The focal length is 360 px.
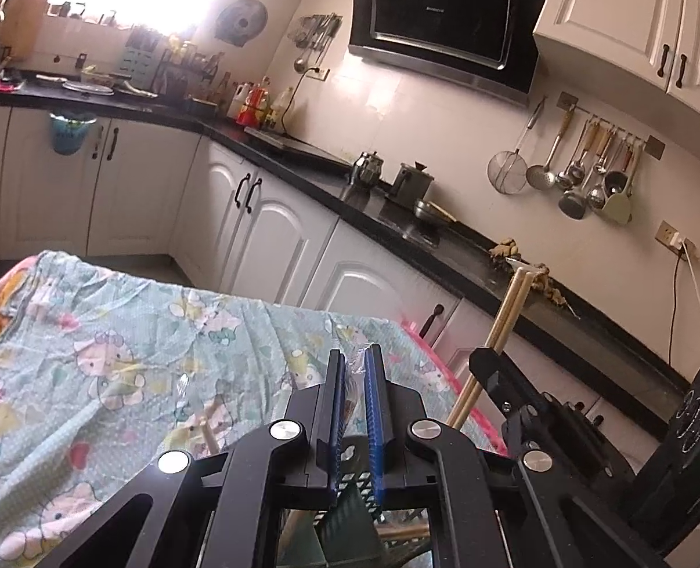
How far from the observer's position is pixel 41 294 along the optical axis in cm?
36.8

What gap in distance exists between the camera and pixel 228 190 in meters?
1.24

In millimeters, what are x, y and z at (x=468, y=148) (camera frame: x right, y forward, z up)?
(457, 1262, 525)

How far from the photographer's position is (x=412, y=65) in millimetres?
1299

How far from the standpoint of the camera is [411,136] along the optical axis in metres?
1.40

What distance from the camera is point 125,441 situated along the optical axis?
288mm

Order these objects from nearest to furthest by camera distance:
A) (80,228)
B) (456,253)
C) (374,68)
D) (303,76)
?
(456,253)
(80,228)
(374,68)
(303,76)

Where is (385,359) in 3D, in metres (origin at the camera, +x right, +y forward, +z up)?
(0.064, 0.646, -0.139)

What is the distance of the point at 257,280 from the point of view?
1183mm

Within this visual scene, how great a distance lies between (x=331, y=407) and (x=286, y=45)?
2.24 metres

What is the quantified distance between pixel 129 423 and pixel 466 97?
4.833ft

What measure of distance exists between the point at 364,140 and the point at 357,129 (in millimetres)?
75

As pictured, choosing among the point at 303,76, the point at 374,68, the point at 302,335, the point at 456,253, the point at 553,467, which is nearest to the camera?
the point at 553,467

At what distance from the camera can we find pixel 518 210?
46.32 inches

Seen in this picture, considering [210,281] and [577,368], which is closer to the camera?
[577,368]

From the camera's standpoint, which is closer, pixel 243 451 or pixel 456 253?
pixel 243 451

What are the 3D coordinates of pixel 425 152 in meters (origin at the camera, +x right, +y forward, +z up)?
(0.309, 1.368, 0.537)

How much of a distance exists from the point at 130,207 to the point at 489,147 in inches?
57.16

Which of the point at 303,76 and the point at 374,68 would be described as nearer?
the point at 374,68

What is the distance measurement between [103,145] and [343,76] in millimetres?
1169

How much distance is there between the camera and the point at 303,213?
1030mm

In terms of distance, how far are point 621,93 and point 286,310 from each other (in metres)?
1.22

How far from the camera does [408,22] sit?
3.883 ft
